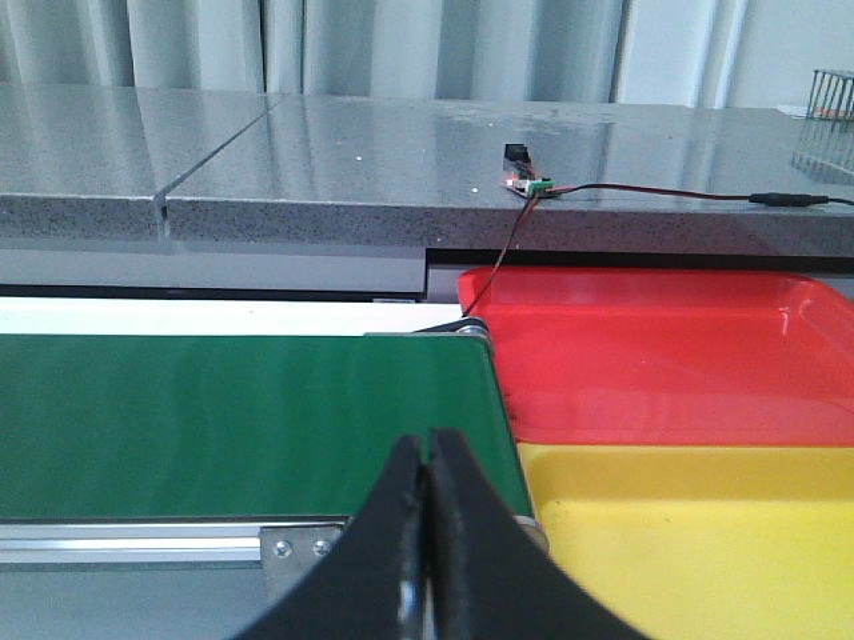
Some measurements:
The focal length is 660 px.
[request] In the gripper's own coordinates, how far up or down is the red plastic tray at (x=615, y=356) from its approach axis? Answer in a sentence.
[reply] The gripper's vertical error to the red plastic tray at (x=615, y=356), expressed in its own frame, is 151 mm down.
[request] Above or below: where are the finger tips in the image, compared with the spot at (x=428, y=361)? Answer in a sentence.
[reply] In the image, the finger tips are below the spot at (x=428, y=361).
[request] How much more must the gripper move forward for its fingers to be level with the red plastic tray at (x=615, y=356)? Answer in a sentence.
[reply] Projected onto the approach axis, the distance from the fingertips to the red plastic tray at (x=615, y=356) comes to 378 mm.
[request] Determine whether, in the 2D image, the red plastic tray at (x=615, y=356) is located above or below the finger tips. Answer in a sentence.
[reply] The red plastic tray at (x=615, y=356) appears above the finger tips in the 2D image.
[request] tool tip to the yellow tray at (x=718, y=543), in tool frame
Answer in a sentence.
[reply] Using the gripper's own axes, the move from the fingertips to the yellow tray at (x=718, y=543) is 149 mm to the right, 166 mm down and 182 mm forward.
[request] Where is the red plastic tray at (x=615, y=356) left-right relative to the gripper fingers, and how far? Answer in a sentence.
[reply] The side-to-side move that centers the gripper on the red plastic tray at (x=615, y=356) is 147 mm to the right.
